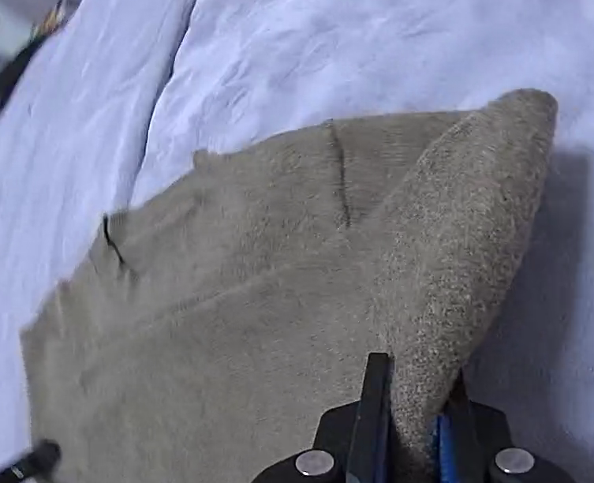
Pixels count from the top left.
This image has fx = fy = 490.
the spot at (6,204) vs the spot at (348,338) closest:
spot at (348,338)
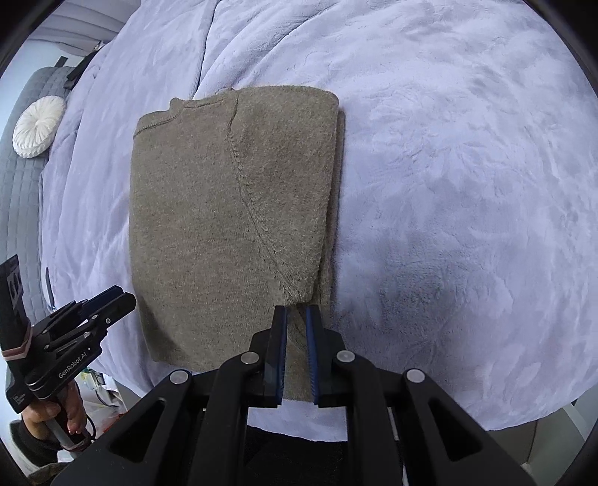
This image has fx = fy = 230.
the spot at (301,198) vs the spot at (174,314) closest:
spot at (301,198)
